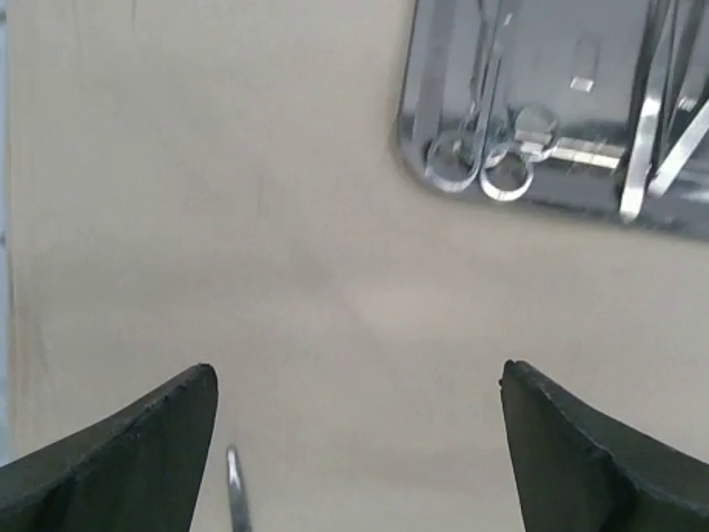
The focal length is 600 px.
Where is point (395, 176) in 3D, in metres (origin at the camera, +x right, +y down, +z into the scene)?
(0.021, -0.045, 0.306)

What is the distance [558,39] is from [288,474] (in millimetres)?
263

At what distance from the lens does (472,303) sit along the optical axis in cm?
30.7

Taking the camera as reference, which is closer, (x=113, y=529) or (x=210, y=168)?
(x=113, y=529)

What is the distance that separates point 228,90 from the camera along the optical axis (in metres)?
0.31

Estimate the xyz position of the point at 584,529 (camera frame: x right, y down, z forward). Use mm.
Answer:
(35, 40, 89)

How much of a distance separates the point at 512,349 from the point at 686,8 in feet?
0.66

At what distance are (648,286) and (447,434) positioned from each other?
0.430 ft

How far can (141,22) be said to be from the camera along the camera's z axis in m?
0.31

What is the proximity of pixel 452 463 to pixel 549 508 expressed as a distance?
8.27 inches

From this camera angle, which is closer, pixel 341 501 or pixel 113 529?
pixel 113 529

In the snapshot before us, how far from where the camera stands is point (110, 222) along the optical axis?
307 mm

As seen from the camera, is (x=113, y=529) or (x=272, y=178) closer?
(x=113, y=529)

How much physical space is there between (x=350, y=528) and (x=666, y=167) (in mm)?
250

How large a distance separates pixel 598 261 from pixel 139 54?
25.6 cm

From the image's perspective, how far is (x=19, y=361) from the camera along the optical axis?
12.17 inches

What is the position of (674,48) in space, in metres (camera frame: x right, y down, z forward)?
(0.167, -0.114, 0.302)

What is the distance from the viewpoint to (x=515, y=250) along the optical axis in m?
0.31

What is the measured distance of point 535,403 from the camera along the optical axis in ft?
0.38

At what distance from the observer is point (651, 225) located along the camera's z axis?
304 mm

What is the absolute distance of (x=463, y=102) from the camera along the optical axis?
30.4 centimetres
